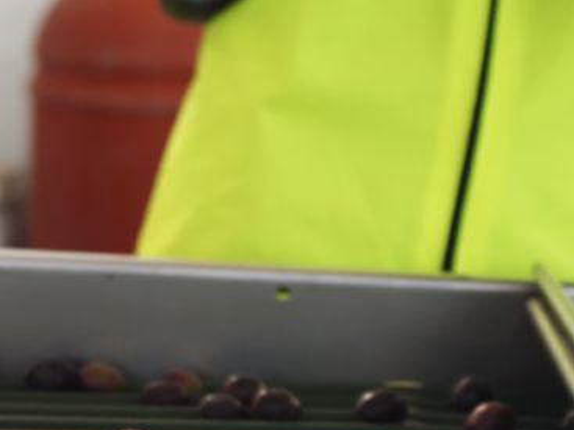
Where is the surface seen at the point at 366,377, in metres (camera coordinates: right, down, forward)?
(0.06, 0.12, 1.12)

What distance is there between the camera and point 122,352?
1.12m

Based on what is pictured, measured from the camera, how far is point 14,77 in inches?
128

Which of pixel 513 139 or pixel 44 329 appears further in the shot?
pixel 513 139

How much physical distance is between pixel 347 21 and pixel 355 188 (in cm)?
15

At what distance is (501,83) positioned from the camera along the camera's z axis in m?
1.38

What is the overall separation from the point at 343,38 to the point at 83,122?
4.69ft

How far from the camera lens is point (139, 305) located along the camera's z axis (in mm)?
1118

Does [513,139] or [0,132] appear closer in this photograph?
[513,139]

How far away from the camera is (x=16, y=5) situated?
3234 millimetres

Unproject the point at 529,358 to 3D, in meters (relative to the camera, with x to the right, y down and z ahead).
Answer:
(0.17, 0.10, 1.11)

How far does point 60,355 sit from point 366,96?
16.7 inches

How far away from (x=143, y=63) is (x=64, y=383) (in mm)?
1678

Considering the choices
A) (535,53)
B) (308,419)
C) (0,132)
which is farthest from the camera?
(0,132)

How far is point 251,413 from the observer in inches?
40.0

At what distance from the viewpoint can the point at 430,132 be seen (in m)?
1.39

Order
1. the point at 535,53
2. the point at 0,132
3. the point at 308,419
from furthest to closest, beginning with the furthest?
the point at 0,132 > the point at 535,53 > the point at 308,419

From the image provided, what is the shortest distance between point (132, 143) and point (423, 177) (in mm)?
1406

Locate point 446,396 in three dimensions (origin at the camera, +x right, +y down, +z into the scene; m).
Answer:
(0.11, 0.13, 1.09)

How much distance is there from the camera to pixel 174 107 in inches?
107

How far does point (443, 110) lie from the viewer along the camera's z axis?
1.39 meters

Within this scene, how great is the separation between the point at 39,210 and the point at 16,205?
1.26ft

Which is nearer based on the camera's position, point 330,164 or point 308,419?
point 308,419
